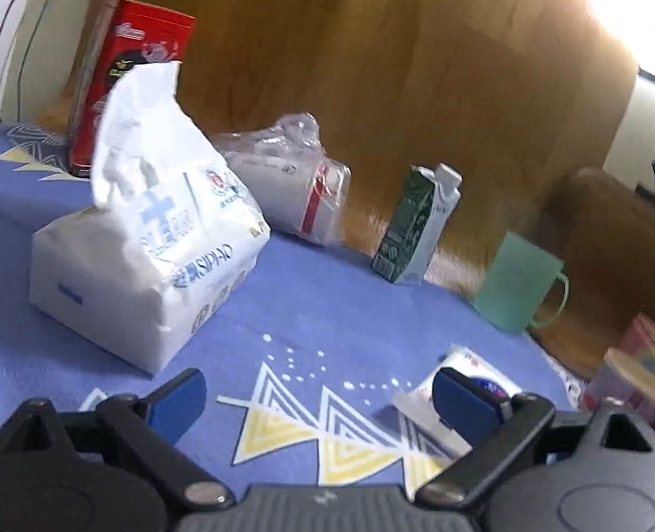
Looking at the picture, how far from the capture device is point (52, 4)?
1.328 ft

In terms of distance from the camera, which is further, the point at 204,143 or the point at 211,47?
the point at 211,47

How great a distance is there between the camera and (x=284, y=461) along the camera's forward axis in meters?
0.157

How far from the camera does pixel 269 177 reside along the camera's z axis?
1.294ft

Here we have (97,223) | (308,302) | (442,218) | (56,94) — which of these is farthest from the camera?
(56,94)

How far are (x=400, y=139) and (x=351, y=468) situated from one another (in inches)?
15.95

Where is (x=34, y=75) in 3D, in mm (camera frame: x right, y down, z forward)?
(-452, -301, 445)

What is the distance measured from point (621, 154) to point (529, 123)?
16.5 centimetres

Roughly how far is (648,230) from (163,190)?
2.049 feet

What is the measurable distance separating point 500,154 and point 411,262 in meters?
0.204

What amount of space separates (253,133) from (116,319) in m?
0.301

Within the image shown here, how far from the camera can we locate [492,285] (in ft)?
1.425

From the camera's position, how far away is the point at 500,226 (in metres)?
0.508

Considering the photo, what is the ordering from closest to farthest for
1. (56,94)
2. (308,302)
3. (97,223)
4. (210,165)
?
(97,223), (210,165), (308,302), (56,94)

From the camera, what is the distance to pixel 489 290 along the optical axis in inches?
17.18

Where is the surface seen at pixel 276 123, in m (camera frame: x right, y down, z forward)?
(-0.059, -0.165, 0.439)

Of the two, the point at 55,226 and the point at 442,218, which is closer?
the point at 55,226

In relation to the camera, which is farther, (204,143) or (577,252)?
(577,252)

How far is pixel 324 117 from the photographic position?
1.553 ft

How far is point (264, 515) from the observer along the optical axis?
51 mm

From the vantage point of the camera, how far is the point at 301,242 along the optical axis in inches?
16.12

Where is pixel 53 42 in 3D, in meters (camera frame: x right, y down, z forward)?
(-0.411, -0.341, 0.428)
